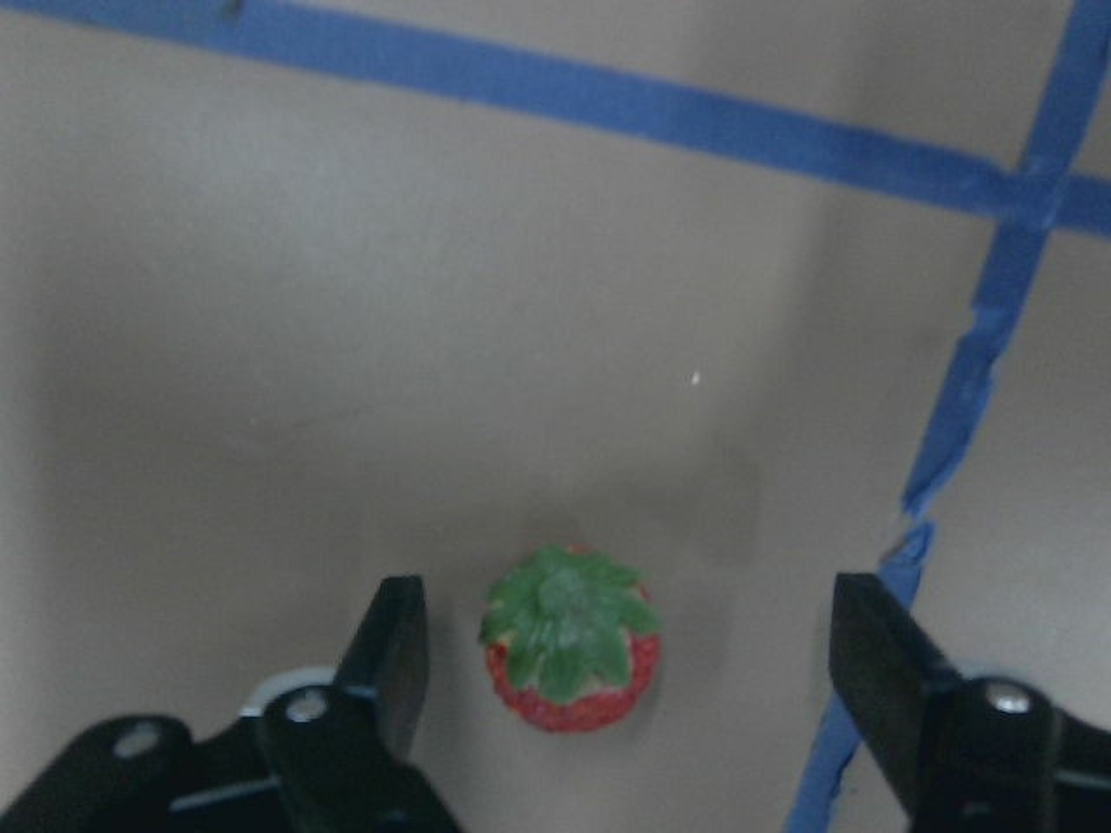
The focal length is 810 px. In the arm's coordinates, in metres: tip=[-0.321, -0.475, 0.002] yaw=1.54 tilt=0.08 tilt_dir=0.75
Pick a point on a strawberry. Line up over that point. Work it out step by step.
Strawberry: pixel (568, 634)
Where the gripper would land: (628, 609)
Error right in the picture: about -0.013 m
Error up in the picture: about 0.009 m, after correcting for the viewing angle (in raw pixels, the point is below the landing spot)
Picture right, in the arm's axes = (cos(yaw), sin(yaw)) = (cos(1.54), sin(1.54)) = (0.031, 1.000)
Picture up, in the arm's axes = (-sin(yaw), cos(yaw)) = (-1.000, 0.031)
Move = error right * picture right + error up * picture up = -0.013 * (0.031, 1.000) + 0.009 * (-1.000, 0.031) = (-0.009, -0.013) m
Goal = tip + move = (-0.321, -0.475) + (-0.009, -0.013) = (-0.330, -0.488) m
Distance to move = sqrt((-0.009)^2 + (-0.013)^2) = 0.016 m
Lined up to begin with (within 0.02 m)? 0.016 < 0.02, so yes
